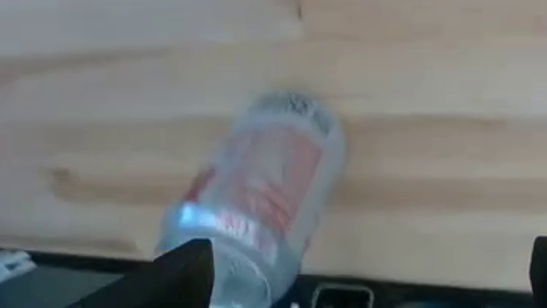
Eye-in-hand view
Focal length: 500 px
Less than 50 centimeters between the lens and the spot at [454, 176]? yep
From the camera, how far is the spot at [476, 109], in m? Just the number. 0.256
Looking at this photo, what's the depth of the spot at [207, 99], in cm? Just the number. 31.4
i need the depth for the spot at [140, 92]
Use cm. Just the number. 32.8
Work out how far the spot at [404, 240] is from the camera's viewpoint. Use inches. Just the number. 12.8
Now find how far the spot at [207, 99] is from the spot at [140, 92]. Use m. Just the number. 0.046
